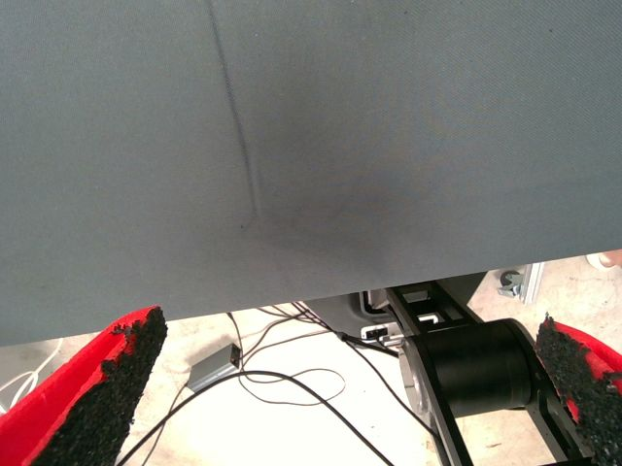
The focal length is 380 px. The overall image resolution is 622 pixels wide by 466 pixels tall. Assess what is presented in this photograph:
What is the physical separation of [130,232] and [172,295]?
50 mm

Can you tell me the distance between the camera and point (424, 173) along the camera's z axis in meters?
0.227

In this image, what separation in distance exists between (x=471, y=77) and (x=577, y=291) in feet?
4.967

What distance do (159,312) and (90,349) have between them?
1.9 centimetres

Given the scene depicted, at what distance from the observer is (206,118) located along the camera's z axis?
20.0 cm

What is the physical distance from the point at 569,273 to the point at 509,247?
1353 millimetres

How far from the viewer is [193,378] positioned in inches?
48.22

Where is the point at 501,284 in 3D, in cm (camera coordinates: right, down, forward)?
(66.3, 16.8, 135.6)

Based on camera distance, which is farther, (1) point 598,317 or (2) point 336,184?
(1) point 598,317

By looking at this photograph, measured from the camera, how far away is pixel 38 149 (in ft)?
0.653

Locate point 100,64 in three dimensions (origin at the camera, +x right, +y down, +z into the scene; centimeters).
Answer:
(-10.6, -8.5, 18.3)

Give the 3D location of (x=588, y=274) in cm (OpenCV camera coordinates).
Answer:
(98.6, 13.2, 136.6)

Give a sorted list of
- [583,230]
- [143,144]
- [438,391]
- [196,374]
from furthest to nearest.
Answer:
1. [196,374]
2. [438,391]
3. [583,230]
4. [143,144]

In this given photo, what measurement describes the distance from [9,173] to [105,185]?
4.9 cm

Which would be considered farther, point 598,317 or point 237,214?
point 598,317

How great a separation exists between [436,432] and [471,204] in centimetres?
35.9

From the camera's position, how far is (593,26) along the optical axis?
7.77 inches

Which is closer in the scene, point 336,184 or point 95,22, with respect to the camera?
point 95,22

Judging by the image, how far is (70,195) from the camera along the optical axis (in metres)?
0.212

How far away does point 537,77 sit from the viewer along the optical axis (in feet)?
0.679

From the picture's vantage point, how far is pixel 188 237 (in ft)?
0.758

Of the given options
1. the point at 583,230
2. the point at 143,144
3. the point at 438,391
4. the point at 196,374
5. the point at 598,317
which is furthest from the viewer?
the point at 598,317

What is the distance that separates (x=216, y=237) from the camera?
23.3cm
